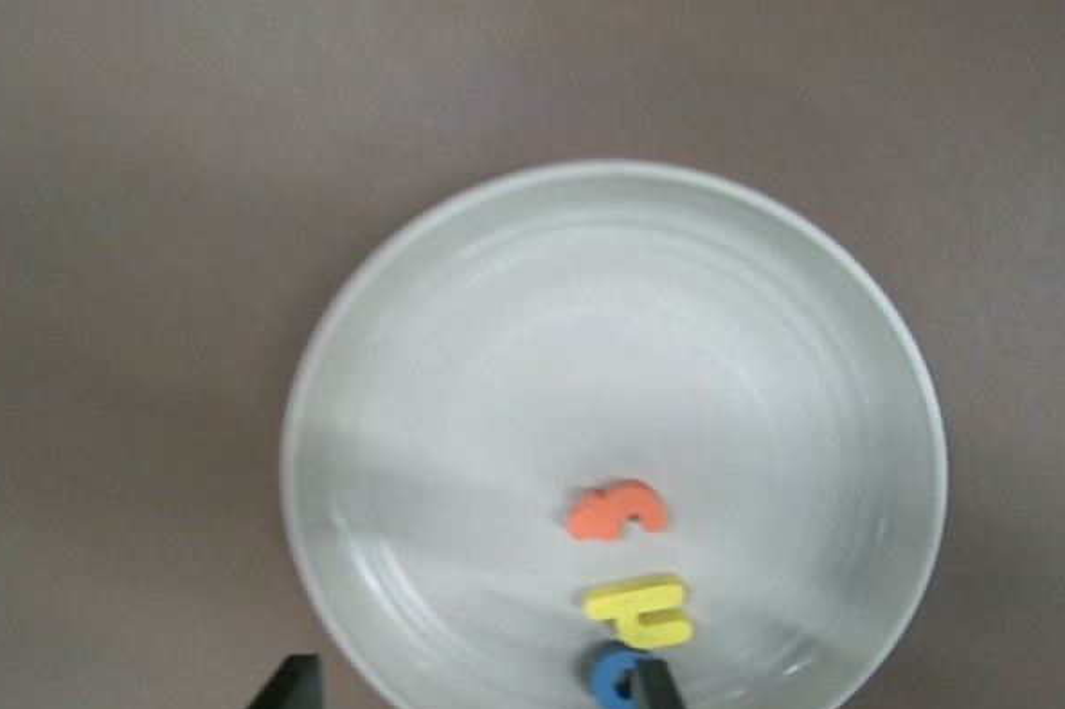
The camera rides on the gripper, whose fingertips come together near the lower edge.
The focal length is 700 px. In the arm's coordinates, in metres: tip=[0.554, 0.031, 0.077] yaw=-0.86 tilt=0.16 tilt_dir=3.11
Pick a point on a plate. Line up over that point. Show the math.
Plate: at (581, 324)
Spot straight below the gripper: (519, 556)
Offset right in the image ≈ 0.021 m
Offset up in the image ≈ 0.078 m
Image right, in the arm's axes = (cos(yaw), sin(yaw)) = (cos(-0.86), sin(-0.86)) = (0.652, -0.758)
Image up, in the arm's axes = (-sin(yaw), cos(yaw)) = (0.758, 0.652)
Move = offset right · image right + offset up · image up = 0.021 · (0.652, -0.758) + 0.078 · (0.758, 0.652) = (0.073, 0.035) m
Target = tip + move = (0.554, 0.031) + (0.073, 0.035) = (0.627, 0.066) m
Length of the move = √(0.073² + 0.035²) = 0.081 m
Lined up before moving (within 0.02 m)? 0.081 ≥ 0.02, so no
